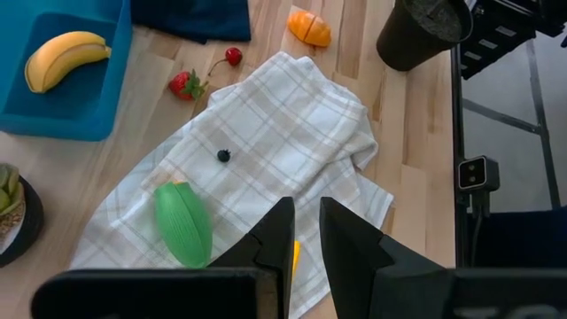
Prompt: Suppose the strawberry located at (186, 87) and the teal tupperware swapped spots. In the image, which side of the strawberry located at (186, 87) would the teal tupperware then be on: right or left?
Response: Right

Prompt: If this photo were rotated 90 degrees clockwise, would the cherry located at (233, 54) end up below or above the teal tupperware?
Response: Below

Prompt: If air were blown at the yellow banana from the photo's middle outward, which way would the yellow banana be pushed, left or right?
Response: Left

Prompt: Drawing a vertical divider line midway between the yellow banana and the strawberry located at (186, 87), which side of it is the strawberry located at (186, 87) on, right or left?
Response: Right

